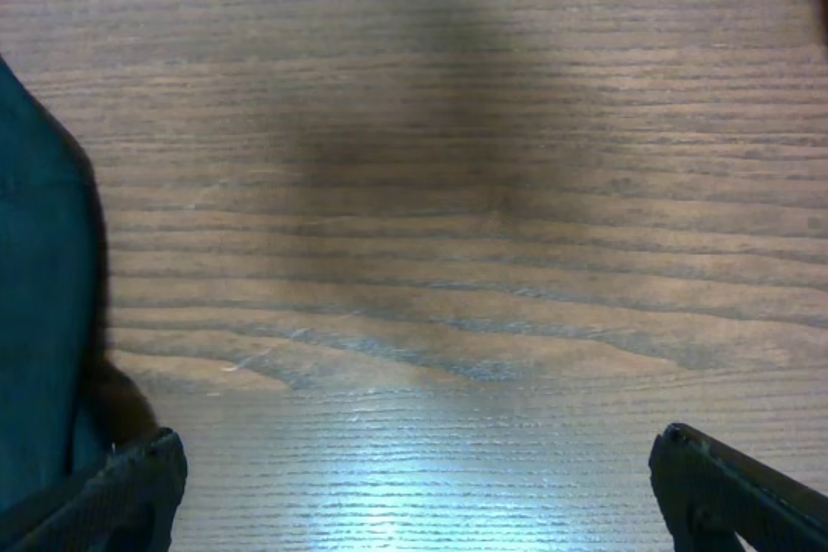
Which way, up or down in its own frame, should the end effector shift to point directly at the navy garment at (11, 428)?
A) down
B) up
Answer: A) down
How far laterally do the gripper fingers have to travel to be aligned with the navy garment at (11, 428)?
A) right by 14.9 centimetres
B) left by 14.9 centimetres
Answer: B) left by 14.9 centimetres
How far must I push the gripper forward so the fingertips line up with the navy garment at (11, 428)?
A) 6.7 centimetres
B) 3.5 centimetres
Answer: A) 6.7 centimetres
